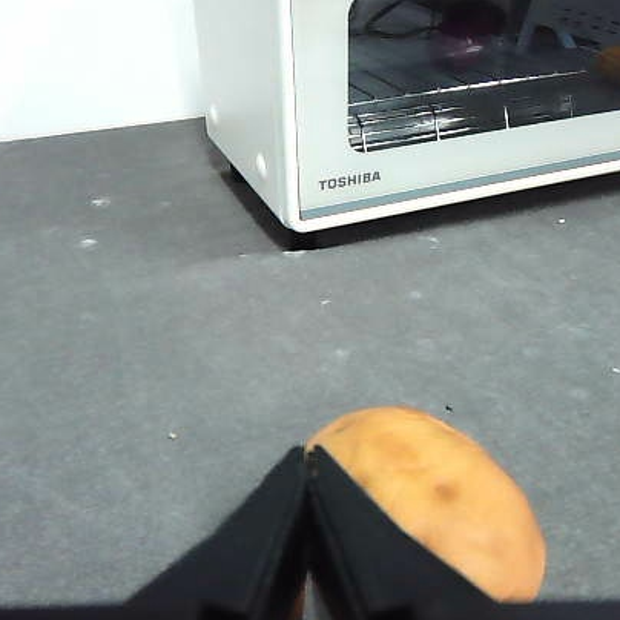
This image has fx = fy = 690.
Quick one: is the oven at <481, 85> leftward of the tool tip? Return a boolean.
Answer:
False
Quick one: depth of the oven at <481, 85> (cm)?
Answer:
Depth: 43.7 centimetres.
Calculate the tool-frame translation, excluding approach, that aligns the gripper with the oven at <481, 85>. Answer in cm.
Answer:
It's 10.8 centimetres right and 6.1 centimetres up in the gripper's frame.
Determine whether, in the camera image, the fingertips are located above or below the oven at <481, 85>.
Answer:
The fingertips appear below the oven at <481, 85> in the camera image.
